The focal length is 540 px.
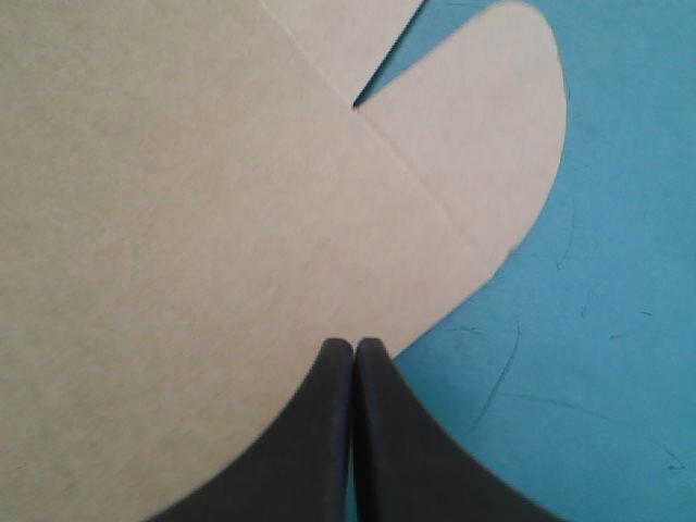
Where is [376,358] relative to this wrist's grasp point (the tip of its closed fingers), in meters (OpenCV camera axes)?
(0.005, -0.008, -0.015)

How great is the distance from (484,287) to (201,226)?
0.441ft

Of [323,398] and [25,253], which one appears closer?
[323,398]

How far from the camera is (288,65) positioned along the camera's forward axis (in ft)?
0.873

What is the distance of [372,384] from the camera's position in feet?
0.316

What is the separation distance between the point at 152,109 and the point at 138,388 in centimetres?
13.3

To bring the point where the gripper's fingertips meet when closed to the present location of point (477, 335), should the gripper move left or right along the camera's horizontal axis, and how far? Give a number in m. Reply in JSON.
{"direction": "right", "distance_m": 0.057}

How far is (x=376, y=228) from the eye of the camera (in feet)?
0.818

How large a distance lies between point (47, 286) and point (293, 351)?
0.119 metres

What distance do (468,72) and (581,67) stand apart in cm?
5.4

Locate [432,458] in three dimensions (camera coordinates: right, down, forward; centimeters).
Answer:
(1.2, 3.1, 7.4)

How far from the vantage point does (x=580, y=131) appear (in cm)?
25.5

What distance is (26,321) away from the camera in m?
0.249

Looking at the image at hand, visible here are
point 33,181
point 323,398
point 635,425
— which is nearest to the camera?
point 323,398

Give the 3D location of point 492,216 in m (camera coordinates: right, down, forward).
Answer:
(0.068, -0.009, 0.250)

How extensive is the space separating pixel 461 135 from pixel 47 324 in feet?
0.695

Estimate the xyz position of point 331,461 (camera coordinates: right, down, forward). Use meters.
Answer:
(-0.002, 0.031, 0.073)

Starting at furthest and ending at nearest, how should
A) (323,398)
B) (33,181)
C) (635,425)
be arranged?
(33,181)
(635,425)
(323,398)

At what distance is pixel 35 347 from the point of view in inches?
9.72

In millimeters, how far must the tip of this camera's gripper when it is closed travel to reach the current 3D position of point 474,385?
131

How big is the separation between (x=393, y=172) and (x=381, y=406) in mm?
176

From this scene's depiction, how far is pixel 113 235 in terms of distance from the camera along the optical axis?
25.6cm

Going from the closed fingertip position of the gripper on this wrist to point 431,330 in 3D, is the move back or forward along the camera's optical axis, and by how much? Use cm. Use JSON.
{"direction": "forward", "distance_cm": 11.9}

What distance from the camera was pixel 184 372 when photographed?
0.793 feet

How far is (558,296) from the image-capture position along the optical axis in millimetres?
242

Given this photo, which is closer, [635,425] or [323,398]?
[323,398]
